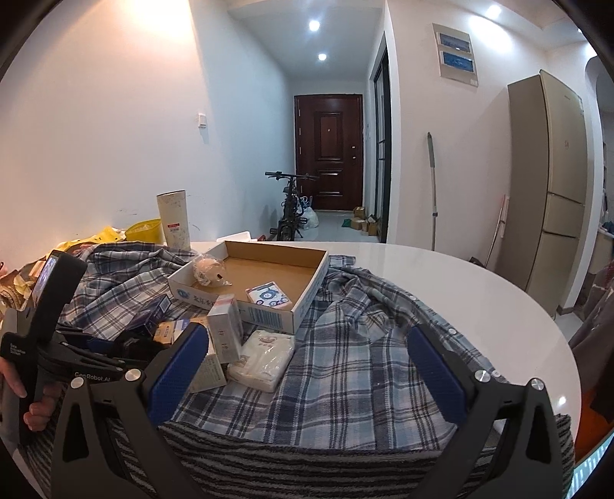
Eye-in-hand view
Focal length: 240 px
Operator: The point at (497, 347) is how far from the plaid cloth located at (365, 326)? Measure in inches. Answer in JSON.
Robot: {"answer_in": 8.2}
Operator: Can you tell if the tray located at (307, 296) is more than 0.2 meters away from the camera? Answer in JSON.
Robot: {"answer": true}
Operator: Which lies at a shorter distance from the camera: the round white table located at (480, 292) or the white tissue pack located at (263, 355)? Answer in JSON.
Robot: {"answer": "white tissue pack"}
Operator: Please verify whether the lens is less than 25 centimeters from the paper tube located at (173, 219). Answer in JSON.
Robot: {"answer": false}
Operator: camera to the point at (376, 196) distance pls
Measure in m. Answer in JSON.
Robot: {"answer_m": 3.072}
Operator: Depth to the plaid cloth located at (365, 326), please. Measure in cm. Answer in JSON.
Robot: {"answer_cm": 29.3}
